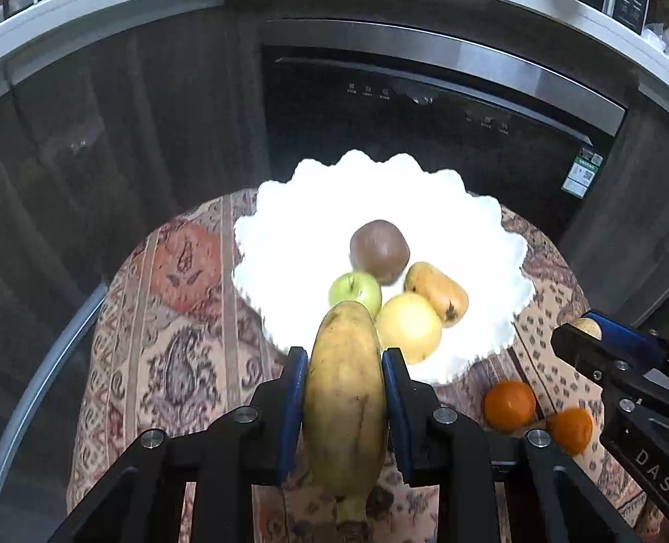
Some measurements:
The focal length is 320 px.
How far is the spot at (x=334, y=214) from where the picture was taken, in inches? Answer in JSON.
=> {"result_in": 14.4}
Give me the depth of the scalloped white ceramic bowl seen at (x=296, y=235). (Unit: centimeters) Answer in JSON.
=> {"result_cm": 33.5}
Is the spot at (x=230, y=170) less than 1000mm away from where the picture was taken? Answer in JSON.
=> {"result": true}
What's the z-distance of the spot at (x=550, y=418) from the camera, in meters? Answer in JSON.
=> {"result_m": 0.228}
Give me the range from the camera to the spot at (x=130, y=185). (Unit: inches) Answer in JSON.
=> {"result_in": 14.8}
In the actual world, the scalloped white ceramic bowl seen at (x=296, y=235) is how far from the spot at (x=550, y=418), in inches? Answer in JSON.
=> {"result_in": 12.8}
